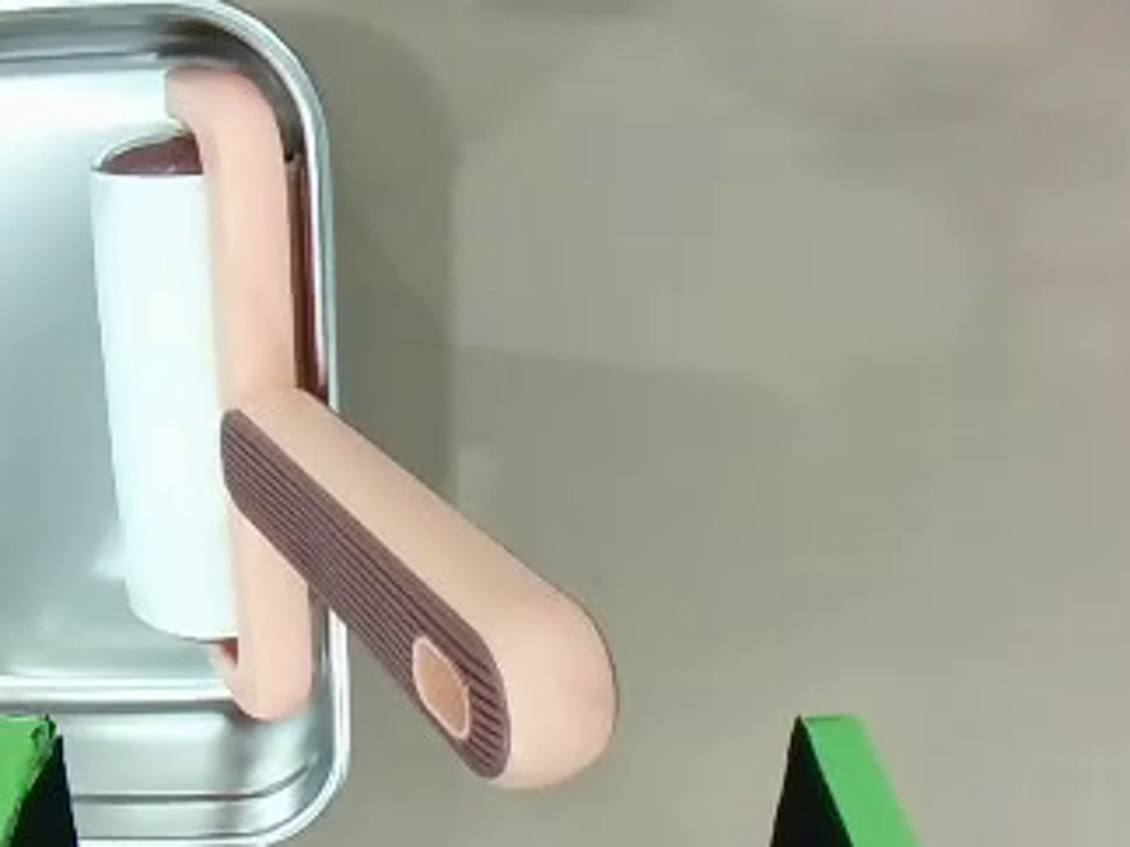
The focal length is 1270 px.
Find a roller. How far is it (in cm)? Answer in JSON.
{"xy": [257, 502], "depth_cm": 22.6}
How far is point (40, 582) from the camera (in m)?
0.311
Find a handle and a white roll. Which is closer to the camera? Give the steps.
Handle: pixel (484, 642), depth ≈ 15.1 cm
White roll: pixel (148, 194), depth ≈ 23.7 cm
Comparison: 15.1 < 23.7
Answer: handle
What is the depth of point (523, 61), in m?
0.278
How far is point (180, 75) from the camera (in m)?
0.227
